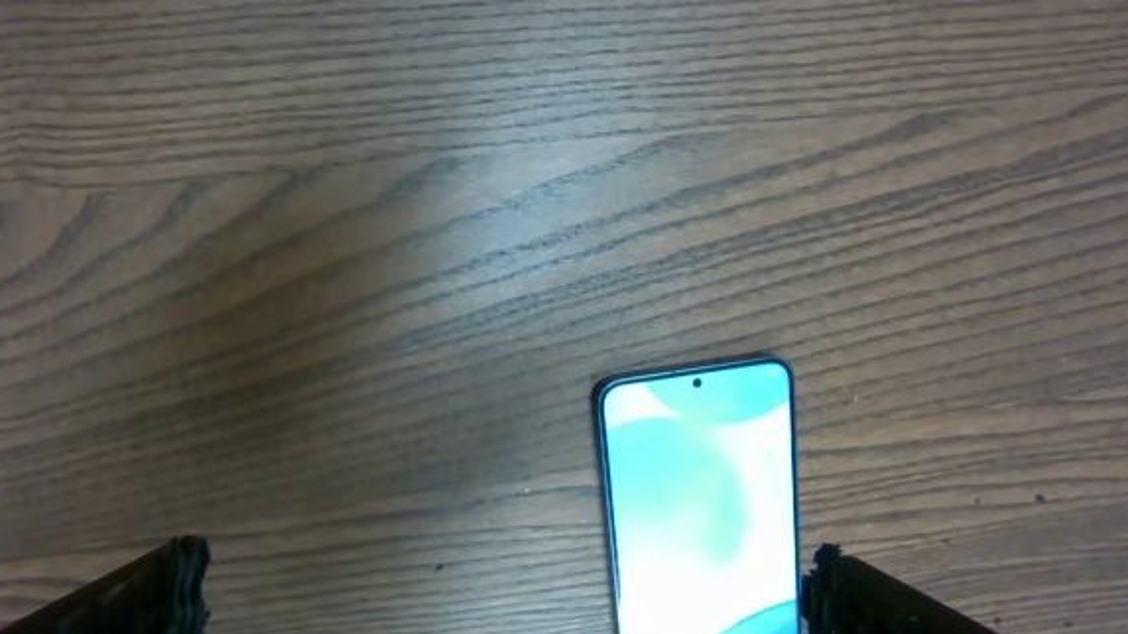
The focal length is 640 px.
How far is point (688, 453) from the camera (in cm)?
23.9
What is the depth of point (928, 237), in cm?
24.7
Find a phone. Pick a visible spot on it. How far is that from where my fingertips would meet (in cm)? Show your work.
Where the fingertips would meet: pixel (506, 583), depth ≈ 9.5 cm
Phone: pixel (693, 422), depth ≈ 23.7 cm
Ahead = object depth - fingertip depth = 23.7 - 9.5 = 14.2 cm
Right of the fingertips ≈ 6.8 cm
Down from the fingertips ≈ -0.9 cm
Distance = √(ahead² + right² + down²) = √(14.2² + 6.8² + (-0.9)²) = 15.8 cm
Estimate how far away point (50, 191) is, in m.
0.204
